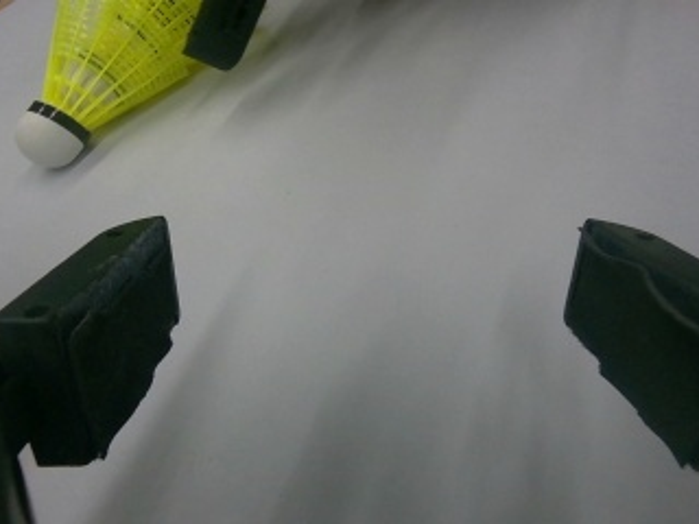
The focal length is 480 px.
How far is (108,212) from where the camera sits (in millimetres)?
195

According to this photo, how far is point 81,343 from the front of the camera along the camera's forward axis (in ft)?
0.221

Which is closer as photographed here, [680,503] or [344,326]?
[680,503]

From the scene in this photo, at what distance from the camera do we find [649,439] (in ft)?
0.352

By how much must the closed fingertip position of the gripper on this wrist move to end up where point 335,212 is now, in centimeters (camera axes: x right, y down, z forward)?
(-0.8, -1.3, 6.2)

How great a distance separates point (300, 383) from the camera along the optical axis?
5.20 inches

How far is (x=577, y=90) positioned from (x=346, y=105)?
0.094m

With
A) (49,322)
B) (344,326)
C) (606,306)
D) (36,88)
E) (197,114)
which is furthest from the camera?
(36,88)

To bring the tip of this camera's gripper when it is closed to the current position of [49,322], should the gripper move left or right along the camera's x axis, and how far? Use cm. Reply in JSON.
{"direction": "left", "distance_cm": 4.3}

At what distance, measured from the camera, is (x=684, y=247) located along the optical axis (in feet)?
0.445

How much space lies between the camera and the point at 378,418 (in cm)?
12.2

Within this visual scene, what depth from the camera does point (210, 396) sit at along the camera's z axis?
0.135 metres

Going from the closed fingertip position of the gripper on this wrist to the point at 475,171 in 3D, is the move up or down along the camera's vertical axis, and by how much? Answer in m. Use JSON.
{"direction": "up", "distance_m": 0.028}

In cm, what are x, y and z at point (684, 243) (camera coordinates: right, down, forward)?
(9.6, -0.5, 13.6)

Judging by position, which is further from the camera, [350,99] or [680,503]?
[350,99]

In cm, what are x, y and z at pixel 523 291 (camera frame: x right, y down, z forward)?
(5.0, 0.8, 13.7)

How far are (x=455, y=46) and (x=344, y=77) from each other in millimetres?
54

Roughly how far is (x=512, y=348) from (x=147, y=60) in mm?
212

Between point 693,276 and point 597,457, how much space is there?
55 millimetres

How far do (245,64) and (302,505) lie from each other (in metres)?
0.218

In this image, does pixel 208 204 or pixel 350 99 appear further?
pixel 350 99

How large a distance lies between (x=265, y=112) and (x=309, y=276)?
0.101 meters

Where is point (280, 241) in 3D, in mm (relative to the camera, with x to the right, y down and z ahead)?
(-24, -7, 166)

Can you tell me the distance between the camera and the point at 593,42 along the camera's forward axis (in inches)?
8.02

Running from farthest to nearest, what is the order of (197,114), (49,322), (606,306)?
(197,114) > (606,306) > (49,322)

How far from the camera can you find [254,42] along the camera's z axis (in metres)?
0.265

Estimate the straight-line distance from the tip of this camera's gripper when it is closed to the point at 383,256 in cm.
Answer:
4.7
